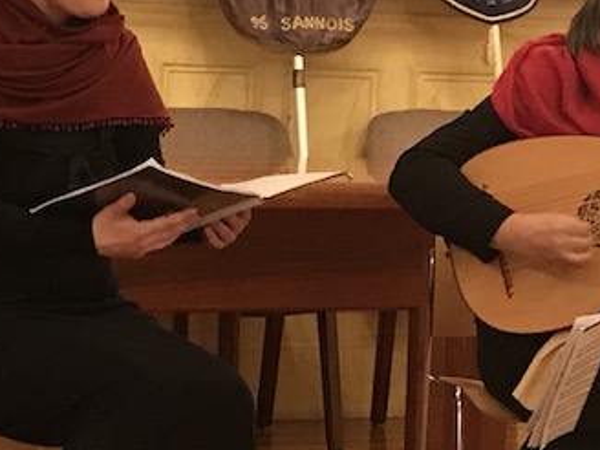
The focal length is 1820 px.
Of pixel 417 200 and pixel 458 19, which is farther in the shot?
pixel 458 19

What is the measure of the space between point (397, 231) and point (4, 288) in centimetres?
130

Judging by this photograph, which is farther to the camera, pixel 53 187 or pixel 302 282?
pixel 302 282

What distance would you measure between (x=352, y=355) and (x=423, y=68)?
866 mm

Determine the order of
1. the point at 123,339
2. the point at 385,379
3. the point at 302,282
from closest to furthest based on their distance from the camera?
the point at 123,339
the point at 302,282
the point at 385,379

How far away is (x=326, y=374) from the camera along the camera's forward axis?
470cm

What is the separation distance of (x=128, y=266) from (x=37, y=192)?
917 mm

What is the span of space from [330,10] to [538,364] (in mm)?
2528

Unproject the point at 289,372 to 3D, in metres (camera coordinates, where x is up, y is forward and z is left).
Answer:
(-0.42, 5.25, 0.03)

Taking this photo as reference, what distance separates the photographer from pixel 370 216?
3.71 meters

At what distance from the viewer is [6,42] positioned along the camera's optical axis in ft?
8.57

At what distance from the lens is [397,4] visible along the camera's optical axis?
17.3 feet

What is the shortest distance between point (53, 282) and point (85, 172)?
170mm

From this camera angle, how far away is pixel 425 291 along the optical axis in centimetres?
342

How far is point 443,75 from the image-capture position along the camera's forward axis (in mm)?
5325

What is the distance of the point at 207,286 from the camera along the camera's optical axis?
142 inches

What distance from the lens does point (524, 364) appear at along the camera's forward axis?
2.82 metres

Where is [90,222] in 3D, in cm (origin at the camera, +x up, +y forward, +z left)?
(0, 252, 29)

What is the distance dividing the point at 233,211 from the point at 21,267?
31 cm

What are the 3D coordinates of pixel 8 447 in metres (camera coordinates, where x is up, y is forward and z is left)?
(-0.56, 4.68, 0.74)

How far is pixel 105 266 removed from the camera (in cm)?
266

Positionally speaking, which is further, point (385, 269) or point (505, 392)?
point (385, 269)

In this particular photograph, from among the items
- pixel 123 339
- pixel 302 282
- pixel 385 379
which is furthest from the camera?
pixel 385 379
